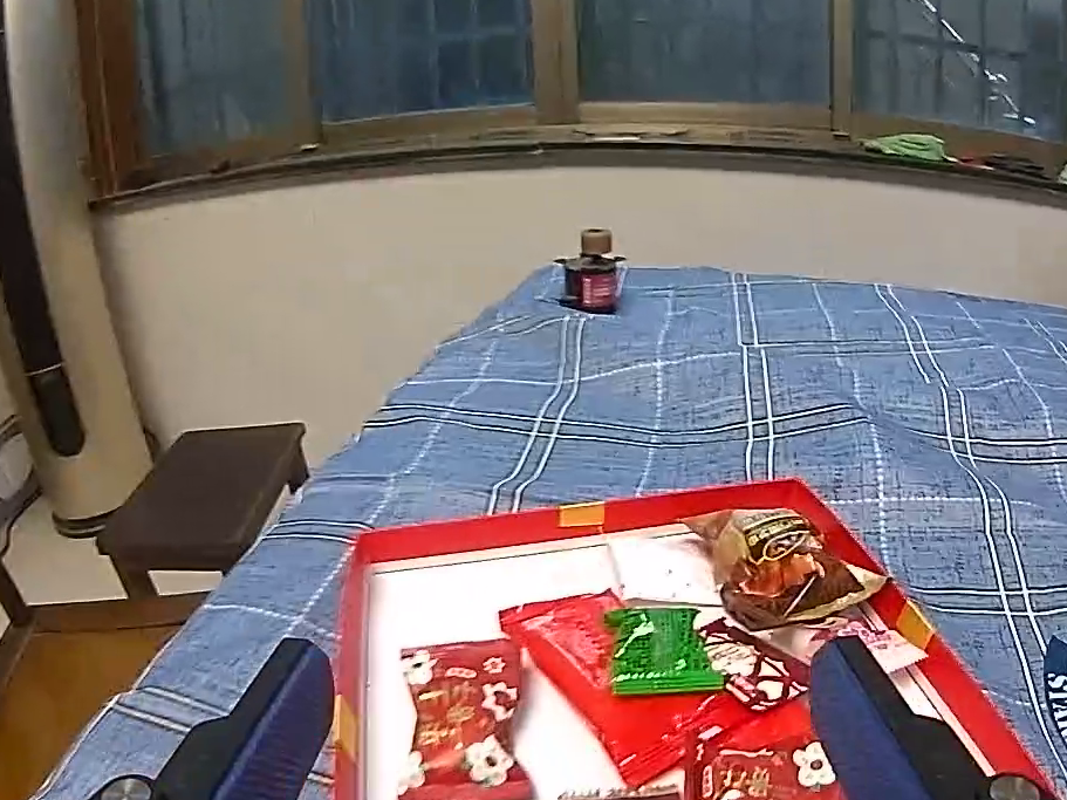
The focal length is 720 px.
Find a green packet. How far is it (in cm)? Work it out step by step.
Pixel: (659, 654)
Edge pixels: (613, 653), (705, 647)
Size in pixels = √((705 − 613)² + (653 − 647)²) = 92 px
Physical size ≈ 4.0 cm
Distance = focal length × physical size ÷ size in pixels = 720 × 4.0 ÷ 92 = 31.3 cm
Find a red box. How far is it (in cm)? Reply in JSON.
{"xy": [451, 559], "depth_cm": 39.3}
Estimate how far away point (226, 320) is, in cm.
181.3
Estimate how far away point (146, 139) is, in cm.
178.0
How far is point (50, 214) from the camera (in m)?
1.411
